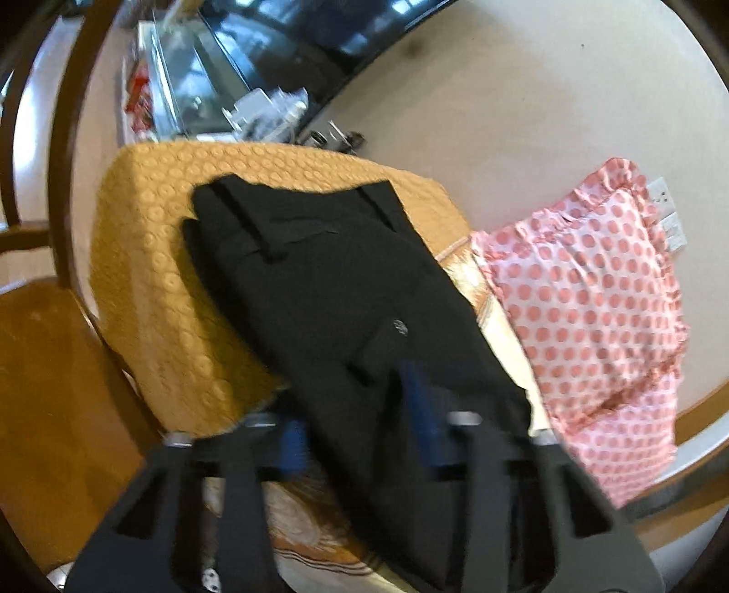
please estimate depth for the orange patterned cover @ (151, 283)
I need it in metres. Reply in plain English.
It's about 0.102 m away.

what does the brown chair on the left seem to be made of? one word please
wood

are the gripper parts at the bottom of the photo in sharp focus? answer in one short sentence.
no, they look blurry.

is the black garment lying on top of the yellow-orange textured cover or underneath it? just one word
on

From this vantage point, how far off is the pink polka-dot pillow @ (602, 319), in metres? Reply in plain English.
It's 0.391 m away.

